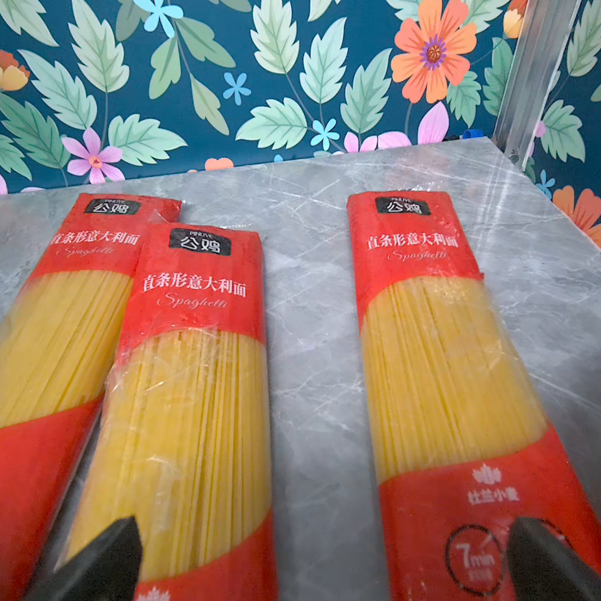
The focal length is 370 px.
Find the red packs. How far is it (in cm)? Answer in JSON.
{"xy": [190, 369], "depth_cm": 19.2}
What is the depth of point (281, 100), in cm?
39.7
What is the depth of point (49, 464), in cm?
17.0
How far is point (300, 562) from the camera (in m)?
0.16
